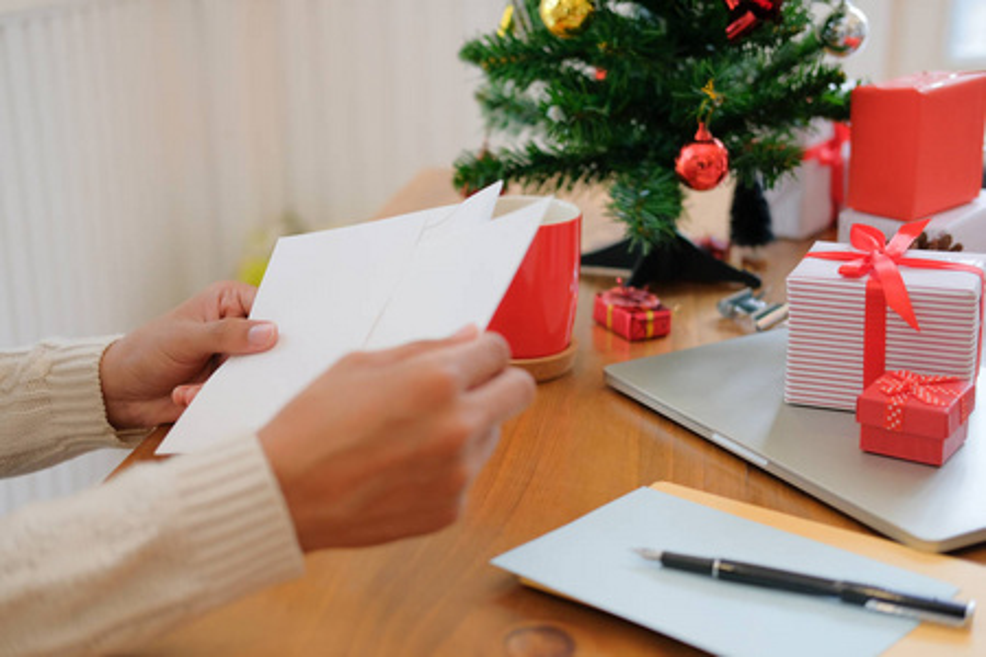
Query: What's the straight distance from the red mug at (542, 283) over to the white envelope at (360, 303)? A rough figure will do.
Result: Approximately 141 millimetres.
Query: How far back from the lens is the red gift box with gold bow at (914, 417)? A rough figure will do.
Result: Approximately 774 millimetres.
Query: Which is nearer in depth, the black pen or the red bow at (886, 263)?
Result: The black pen.
